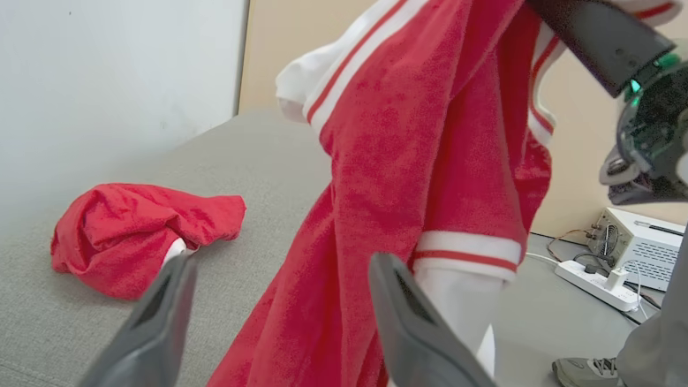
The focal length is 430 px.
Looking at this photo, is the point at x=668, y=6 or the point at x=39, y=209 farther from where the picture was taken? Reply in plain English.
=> Looks like the point at x=39, y=209.
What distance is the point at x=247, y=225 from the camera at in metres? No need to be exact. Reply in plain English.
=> I'd say 0.52 metres.
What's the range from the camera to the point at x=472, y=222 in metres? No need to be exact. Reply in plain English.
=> Estimated at 0.19 metres.
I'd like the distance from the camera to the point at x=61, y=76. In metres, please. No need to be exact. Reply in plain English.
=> About 0.74 metres.
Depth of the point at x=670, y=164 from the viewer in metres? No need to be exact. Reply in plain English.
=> 0.18 metres, roughly.
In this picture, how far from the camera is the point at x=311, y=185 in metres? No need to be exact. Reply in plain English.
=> Looks like 0.68 metres.
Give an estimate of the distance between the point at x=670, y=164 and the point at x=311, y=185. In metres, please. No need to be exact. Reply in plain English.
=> They're about 0.53 metres apart.
